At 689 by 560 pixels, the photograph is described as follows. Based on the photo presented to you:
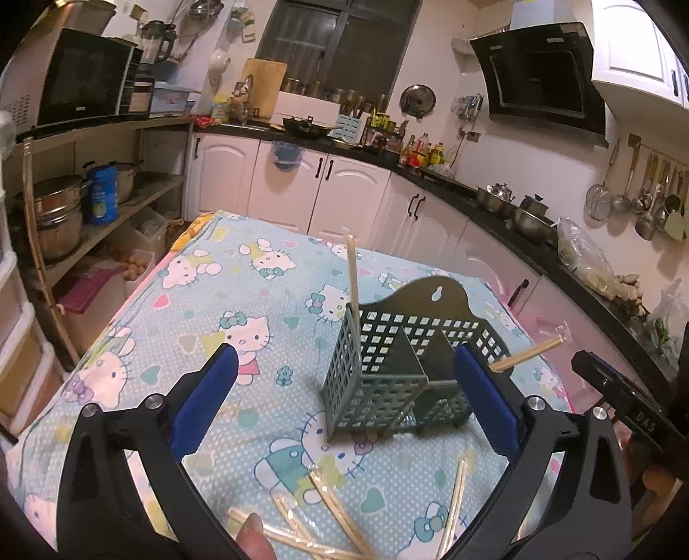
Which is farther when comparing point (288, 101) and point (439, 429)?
point (288, 101)

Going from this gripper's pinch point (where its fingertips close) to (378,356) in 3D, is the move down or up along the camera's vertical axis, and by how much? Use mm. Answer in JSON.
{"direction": "down", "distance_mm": 51}

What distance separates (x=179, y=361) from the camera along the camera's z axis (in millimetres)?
242

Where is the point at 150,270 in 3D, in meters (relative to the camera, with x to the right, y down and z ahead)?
(-0.856, -0.020, 0.953)

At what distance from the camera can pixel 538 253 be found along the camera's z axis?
21.83 inches

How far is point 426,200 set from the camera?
1164mm

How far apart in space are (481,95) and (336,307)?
2.02 m

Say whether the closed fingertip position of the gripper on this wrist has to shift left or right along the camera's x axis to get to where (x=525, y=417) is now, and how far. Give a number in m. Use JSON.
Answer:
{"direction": "right", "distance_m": 0.055}

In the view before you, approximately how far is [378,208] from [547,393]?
1.47 metres

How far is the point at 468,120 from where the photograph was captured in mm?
1598

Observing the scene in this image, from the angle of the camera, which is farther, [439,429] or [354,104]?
[354,104]

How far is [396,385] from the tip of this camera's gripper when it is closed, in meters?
0.09

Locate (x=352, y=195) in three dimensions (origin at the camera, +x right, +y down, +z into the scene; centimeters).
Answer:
(5.2, -48.4, 158.2)

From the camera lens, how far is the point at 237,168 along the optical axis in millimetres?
1355

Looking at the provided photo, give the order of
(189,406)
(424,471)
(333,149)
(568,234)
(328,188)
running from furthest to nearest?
(328,188)
(333,149)
(568,234)
(424,471)
(189,406)

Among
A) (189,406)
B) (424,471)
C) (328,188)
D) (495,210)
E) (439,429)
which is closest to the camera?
(189,406)

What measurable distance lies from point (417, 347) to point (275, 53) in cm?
231.2

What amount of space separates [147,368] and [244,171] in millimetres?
1400

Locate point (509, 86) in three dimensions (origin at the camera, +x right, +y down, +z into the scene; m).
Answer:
(0.948, -1.075, 1.006)

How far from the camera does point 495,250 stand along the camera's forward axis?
2.413 feet

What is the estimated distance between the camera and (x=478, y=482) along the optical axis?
0.653 feet

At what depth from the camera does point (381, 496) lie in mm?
179

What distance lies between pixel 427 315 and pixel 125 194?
3.789 feet

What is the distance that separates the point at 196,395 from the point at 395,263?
1.912 ft

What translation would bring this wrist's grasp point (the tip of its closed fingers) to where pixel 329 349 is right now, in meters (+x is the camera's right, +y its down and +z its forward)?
(-0.018, 0.062, 0.206)

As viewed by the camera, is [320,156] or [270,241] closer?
[270,241]

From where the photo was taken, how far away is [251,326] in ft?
1.07
